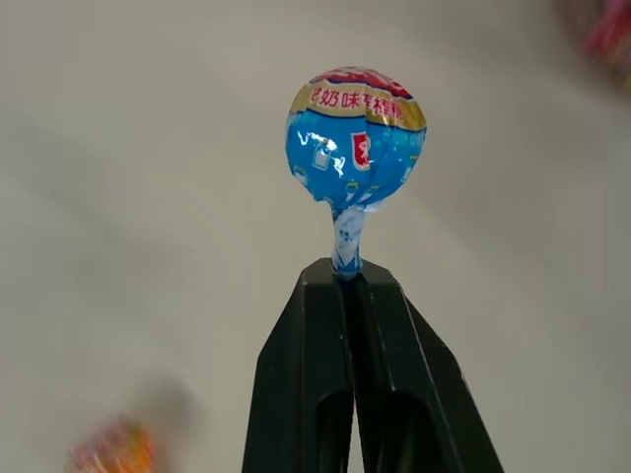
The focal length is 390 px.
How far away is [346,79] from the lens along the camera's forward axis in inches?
3.41

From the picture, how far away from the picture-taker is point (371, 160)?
3.16 inches

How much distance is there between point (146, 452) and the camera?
0.163 meters

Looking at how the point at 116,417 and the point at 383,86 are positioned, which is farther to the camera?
the point at 116,417

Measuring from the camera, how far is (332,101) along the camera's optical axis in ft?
0.273

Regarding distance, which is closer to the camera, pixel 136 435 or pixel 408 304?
pixel 408 304

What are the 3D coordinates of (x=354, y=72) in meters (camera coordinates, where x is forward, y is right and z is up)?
(0.088, 0.009, 0.038)

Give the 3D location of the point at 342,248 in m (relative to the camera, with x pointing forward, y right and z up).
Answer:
(0.084, 0.006, -0.002)

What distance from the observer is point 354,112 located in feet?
0.266

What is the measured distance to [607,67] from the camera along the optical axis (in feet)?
0.579

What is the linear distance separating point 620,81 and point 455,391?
0.637 feet

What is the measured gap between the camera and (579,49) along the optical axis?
186 mm

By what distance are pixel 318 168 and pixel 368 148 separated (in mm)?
11

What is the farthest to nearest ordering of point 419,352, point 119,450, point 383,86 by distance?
point 119,450, point 383,86, point 419,352

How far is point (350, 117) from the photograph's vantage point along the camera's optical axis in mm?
81

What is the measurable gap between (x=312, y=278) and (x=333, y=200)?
0.017 metres

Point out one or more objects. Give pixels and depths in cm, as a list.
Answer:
- blue lollipop [356, 137]: 8.0 cm
